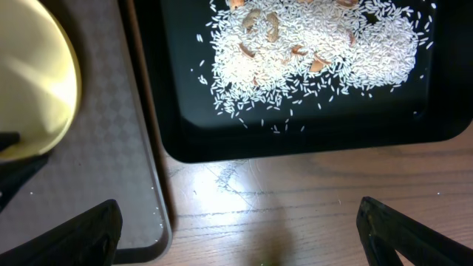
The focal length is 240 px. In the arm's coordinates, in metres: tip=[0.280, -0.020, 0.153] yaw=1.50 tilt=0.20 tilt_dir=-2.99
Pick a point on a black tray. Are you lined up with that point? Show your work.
Black tray: at (421, 114)
Spot straight below the gripper: (242, 128)
Error right in the picture ≈ 0.180 m
Error up in the picture ≈ 0.018 m
Picture right, in the arm's axes = (cos(yaw), sin(yaw)) = (cos(1.50), sin(1.50)) = (0.071, 0.997)
Picture up, in the arm's axes = (-sin(yaw), cos(yaw)) = (-0.997, 0.071)
Move = error right * picture right + error up * picture up = 0.180 * (0.071, 0.997) + 0.018 * (-0.997, 0.071) = (-0.005, 0.181) m
Goal = tip + move = (0.280, -0.020) + (-0.005, 0.181) = (0.275, 0.161) m
Length of the move = sqrt((-0.005)^2 + 0.181^2) = 0.181 m
Lined up (within 0.02 m)? 0.181 >= 0.02, so no
